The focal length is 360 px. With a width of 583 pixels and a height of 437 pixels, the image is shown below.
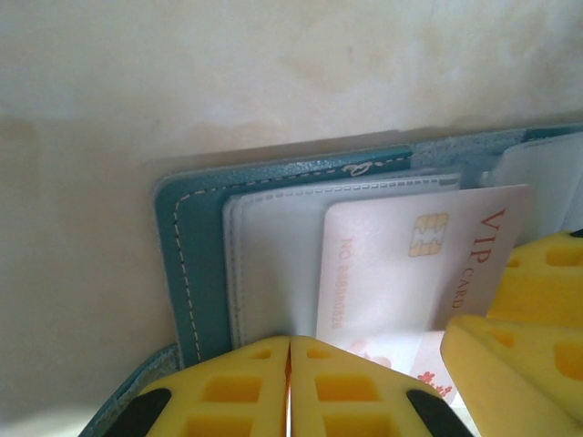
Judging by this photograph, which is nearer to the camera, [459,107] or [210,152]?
[210,152]

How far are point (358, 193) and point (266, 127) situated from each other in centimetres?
2.5

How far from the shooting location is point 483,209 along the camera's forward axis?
89 mm

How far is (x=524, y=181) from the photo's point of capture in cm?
10.5

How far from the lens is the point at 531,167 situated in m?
0.104

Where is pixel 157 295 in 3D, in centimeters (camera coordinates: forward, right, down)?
(7.6, -2.7, 1.6)

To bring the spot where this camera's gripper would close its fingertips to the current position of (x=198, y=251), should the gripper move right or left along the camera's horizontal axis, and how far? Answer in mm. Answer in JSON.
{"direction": "left", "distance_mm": 18}

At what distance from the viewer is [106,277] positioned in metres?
0.069

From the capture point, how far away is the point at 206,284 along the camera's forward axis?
7.5cm

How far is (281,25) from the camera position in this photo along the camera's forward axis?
0.207 ft

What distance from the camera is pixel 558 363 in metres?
0.076

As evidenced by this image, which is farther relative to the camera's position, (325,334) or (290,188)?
(325,334)

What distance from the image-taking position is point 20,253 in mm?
61

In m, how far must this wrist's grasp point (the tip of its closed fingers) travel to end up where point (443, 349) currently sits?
0.044

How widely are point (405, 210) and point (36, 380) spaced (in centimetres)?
8.7

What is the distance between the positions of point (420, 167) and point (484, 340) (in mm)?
43

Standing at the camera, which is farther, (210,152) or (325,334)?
(325,334)

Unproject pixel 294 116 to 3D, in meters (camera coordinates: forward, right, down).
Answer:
(0.072, 0.002, -0.021)

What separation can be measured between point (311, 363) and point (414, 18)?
0.074 m

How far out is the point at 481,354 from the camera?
0.083 metres

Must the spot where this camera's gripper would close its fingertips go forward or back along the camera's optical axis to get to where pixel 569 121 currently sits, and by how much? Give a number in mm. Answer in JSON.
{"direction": "forward", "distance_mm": 18}

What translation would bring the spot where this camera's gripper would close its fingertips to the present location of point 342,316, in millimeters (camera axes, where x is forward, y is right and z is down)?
(0, 14, -9)

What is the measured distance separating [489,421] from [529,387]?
0.019m

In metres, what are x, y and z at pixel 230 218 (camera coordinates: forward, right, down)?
(0.070, -0.011, -0.001)
